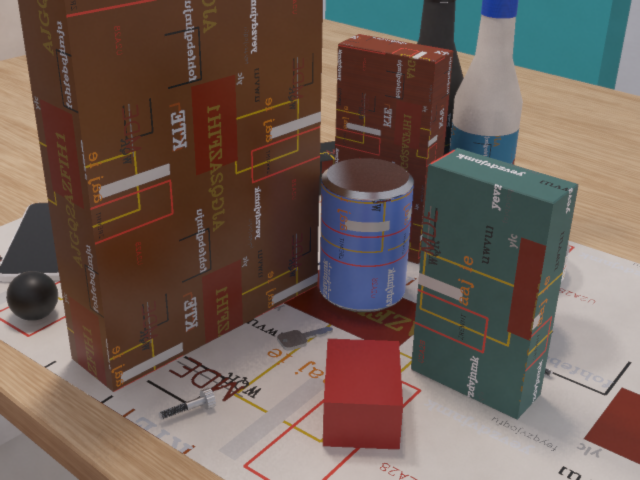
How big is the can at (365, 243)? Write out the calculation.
Real size ≈ 12.6 cm
Edge pixels: (364, 311), (367, 158)
Size in pixels = √((367 - 364)² + (311 - 158)²) = 153 px
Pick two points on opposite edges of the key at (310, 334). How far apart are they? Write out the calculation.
Real size ≈ 4.5 cm
Edge pixels: (280, 343), (332, 329)
Size in pixels = √((332 - 280)² + (343 - 329)²) = 54 px
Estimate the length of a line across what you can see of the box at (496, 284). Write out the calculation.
Real size ≈ 9.5 cm
Edge pixels: (419, 271), (558, 296)
Size in pixels = √((558 - 419)² + (296 - 271)²) = 141 px
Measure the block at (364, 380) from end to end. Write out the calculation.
Real size ≈ 7.8 cm
Edge pixels: (361, 447), (366, 340)
Size in pixels = √((366 - 361)² + (447 - 340)²) = 107 px
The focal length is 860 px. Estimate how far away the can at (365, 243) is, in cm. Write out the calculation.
Depth = focal length × real size / size in pixels = 860 × 12.6 / 153 = 70.8 cm
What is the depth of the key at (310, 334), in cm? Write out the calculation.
Depth = focal length × real size / size in pixels = 860 × 4.5 / 54 = 71.7 cm
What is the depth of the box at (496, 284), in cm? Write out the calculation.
Depth = focal length × real size / size in pixels = 860 × 9.5 / 141 = 57.9 cm
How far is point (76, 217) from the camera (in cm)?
56.1
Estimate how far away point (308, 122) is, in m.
0.66
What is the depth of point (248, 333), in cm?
68.2
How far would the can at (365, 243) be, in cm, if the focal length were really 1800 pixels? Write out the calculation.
Depth = focal length × real size / size in pixels = 1800 × 12.6 / 153 = 148.2 cm
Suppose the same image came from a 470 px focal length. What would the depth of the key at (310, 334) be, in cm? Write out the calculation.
Depth = focal length × real size / size in pixels = 470 × 4.5 / 54 = 39.2 cm
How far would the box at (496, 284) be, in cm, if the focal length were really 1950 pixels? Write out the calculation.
Depth = focal length × real size / size in pixels = 1950 × 9.5 / 141 = 131.4 cm
